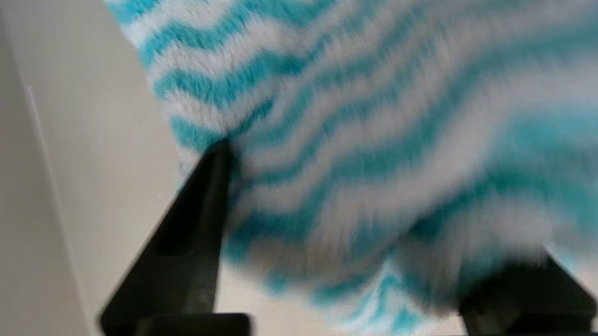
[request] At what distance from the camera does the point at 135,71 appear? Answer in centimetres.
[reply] 16.2
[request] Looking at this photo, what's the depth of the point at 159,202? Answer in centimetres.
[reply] 18.2
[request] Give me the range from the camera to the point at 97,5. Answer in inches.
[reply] 6.0
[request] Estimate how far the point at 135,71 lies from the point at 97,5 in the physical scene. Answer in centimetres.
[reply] 3.3
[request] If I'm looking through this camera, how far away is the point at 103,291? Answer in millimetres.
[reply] 195
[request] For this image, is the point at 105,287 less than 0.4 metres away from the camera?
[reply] Yep
